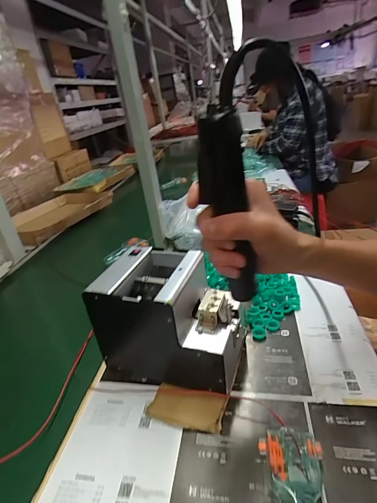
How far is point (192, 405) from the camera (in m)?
0.39
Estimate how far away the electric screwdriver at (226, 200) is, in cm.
30.6
